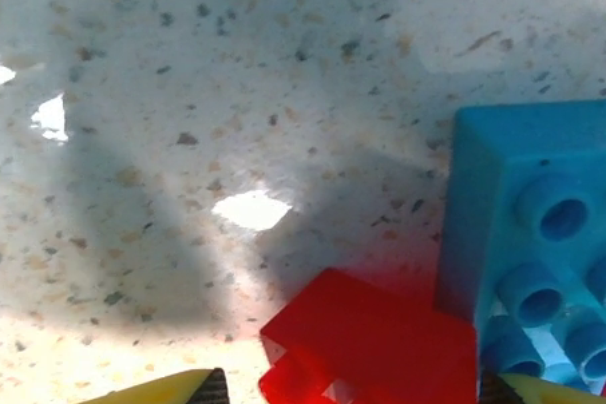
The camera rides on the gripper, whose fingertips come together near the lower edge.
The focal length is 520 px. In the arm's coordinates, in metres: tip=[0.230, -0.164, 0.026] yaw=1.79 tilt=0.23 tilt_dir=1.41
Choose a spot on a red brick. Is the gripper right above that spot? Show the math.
Red brick: at (387, 393)
Spot straight below the gripper: (353, 396)
Offset right in the picture: about 0.003 m
Offset up in the picture: about 0.013 m
Picture right, in the arm's axes = (cos(yaw), sin(yaw)) = (cos(1.79), sin(1.79)) = (-0.217, 0.976)
Picture up, in the arm's axes = (-sin(yaw), cos(yaw)) = (-0.976, -0.217)
Move = offset right * picture right + offset up * picture up = 0.003 * (-0.217, 0.976) + 0.013 * (-0.976, -0.217) = (-0.013, 0.000) m
Target = tip + move = (0.230, -0.164) + (-0.013, 0.000) = (0.217, -0.164) m
Distance to move = sqrt((-0.013)^2 + 0.000^2) = 0.013 m
Lined up (within 0.02 m)? 0.013 < 0.02, so yes
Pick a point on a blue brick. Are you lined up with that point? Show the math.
Blue brick: at (561, 233)
Spot straight below the gripper: (353, 396)
Offset right in the picture: about 0.031 m
Offset up in the picture: about 0.034 m
Picture right, in the arm's axes = (cos(yaw), sin(yaw)) = (cos(1.79), sin(1.79)) = (-0.217, 0.976)
Picture up, in the arm's axes = (-sin(yaw), cos(yaw)) = (-0.976, -0.217)
Move = offset right * picture right + offset up * picture up = 0.031 * (-0.217, 0.976) + 0.034 * (-0.976, -0.217) = (-0.040, 0.023) m
Target = tip + move = (0.230, -0.164) + (-0.040, 0.023) = (0.190, -0.141) m
Distance to move = sqrt((-0.040)^2 + 0.023^2) = 0.046 m
Lined up (within 0.02 m)? 0.046 >= 0.02, so no
